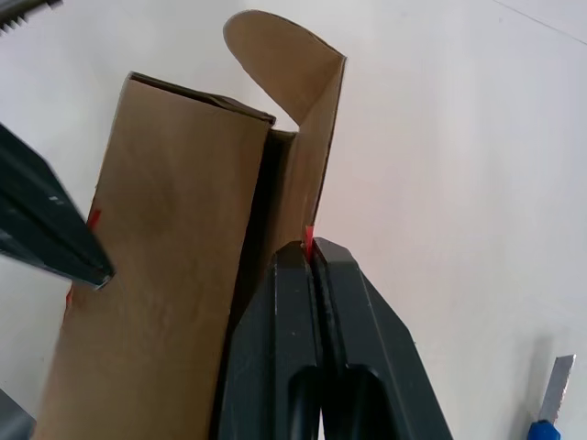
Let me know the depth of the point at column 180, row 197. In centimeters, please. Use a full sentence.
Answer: Relative to the camera, the point at column 180, row 197 sits at a depth of 11.4 centimeters.
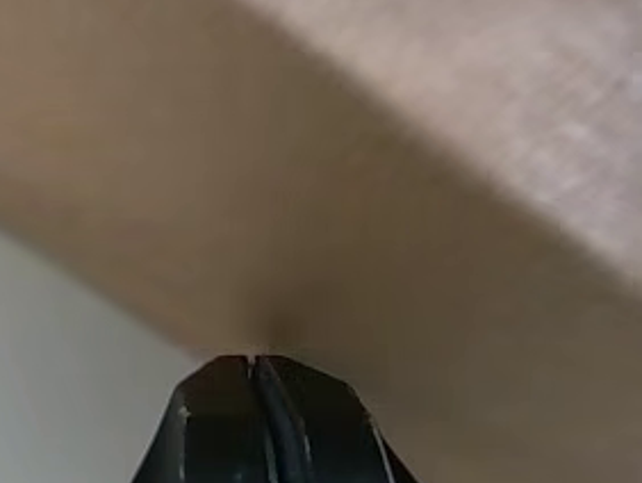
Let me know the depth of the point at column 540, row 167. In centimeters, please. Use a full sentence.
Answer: Relative to the camera, the point at column 540, row 167 sits at a depth of 6.4 centimeters.
